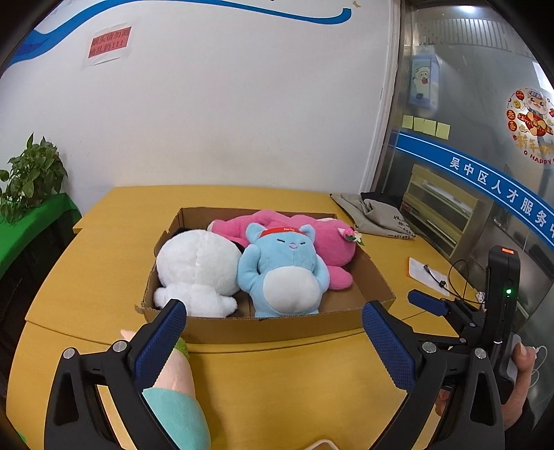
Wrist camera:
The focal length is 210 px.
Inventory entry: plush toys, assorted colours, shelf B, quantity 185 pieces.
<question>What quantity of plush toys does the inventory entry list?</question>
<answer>The entry lists 185 pieces.</answer>
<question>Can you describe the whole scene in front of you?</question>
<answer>An open brown box holding white, blue and pink plush toys sits on a yellow tabletop, with another plush toy lying outside it near the gripper. Behind the table are a white wall with a blue stripe and a glass panel with a blue banner of white Chinese characters. A leafy green plant stands on the left, and a hand is visible at the right edge.</answer>
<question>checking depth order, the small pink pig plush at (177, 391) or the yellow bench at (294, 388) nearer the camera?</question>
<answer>small pink pig plush</answer>
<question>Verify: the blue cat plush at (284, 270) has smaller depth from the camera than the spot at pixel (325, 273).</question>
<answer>Yep.</answer>
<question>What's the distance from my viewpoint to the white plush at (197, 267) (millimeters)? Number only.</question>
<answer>311</answer>
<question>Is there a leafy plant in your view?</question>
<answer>Yes, there is a leafy green plant on the left side.</answer>
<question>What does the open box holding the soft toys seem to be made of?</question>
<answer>Brown cardboard</answer>
